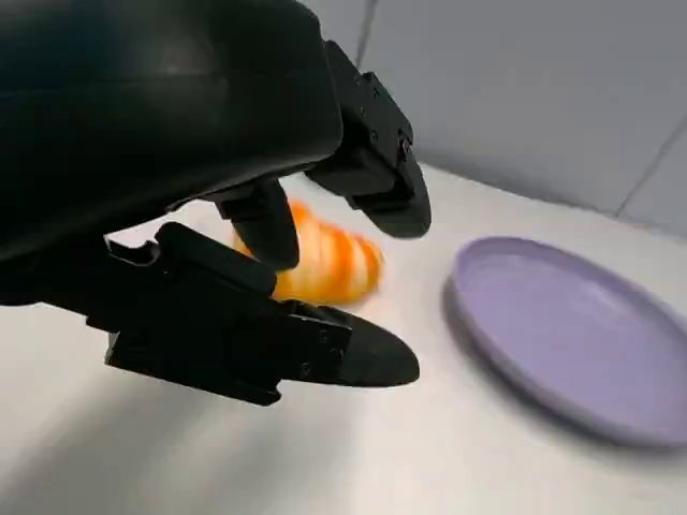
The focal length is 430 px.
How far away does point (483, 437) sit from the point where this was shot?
22 cm
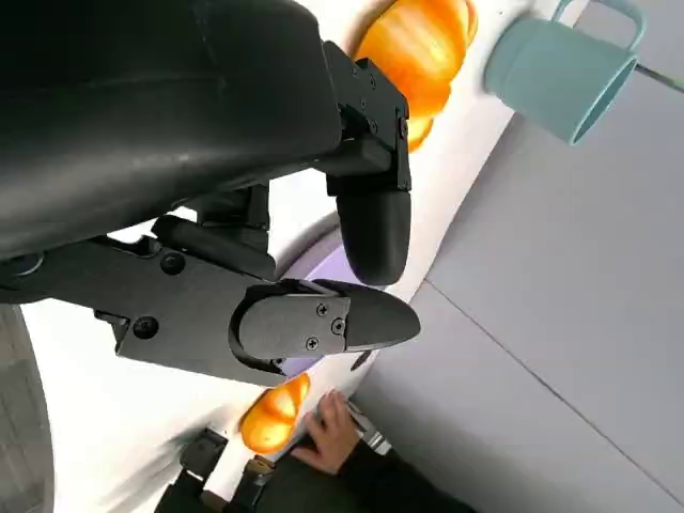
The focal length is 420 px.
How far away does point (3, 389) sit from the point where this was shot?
98 cm
